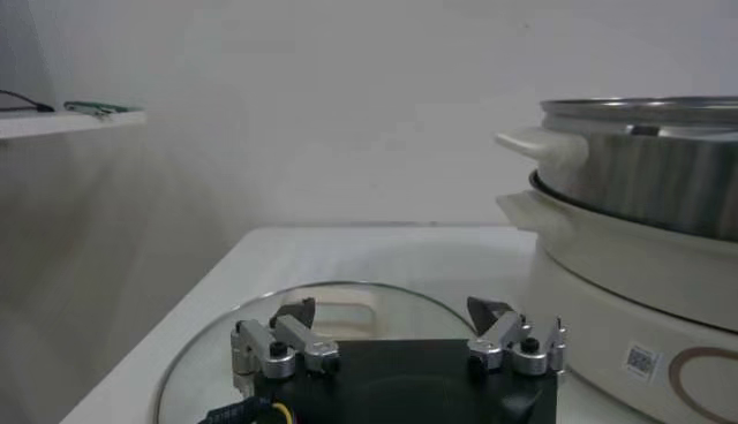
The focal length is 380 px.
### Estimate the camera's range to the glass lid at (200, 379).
It's 32.0 cm away.

